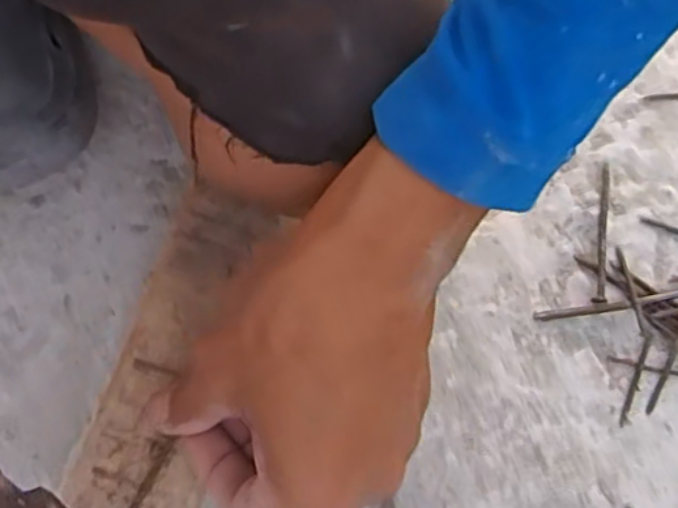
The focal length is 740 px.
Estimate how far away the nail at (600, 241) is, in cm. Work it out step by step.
Endpoints: (605, 162), (598, 304)
Actual size ≈ 7.1 cm
Apparent size = sqrt((605 - 598)^2 + (304 - 162)^2) = 142 px
Distance from the camera = focal length * actual size / apparent size = 740 * 7.1 / 142 = 37.0 cm
